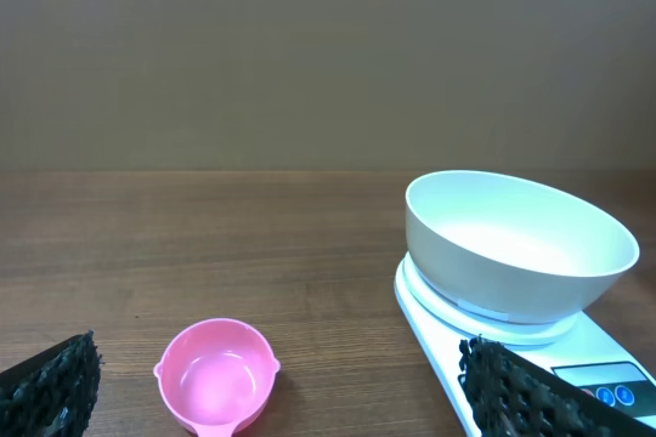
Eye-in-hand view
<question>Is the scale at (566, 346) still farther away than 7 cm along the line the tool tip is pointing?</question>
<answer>Yes.</answer>
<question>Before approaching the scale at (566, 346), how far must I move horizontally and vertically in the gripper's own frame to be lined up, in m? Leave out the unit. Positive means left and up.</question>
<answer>-0.212, -0.147</answer>
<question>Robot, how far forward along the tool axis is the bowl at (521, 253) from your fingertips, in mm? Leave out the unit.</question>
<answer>248</answer>
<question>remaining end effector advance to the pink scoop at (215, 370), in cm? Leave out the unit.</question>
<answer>13.6</answer>
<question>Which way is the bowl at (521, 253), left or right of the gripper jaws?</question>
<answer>right</answer>
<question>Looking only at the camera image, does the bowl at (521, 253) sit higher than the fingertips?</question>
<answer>Yes.</answer>
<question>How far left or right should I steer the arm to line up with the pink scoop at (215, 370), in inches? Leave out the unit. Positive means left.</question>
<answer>+2.1</answer>
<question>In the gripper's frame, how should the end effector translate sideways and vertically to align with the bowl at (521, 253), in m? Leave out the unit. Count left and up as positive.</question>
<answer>-0.218, -0.119</answer>
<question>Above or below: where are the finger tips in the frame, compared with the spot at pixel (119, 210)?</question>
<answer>Below.</answer>
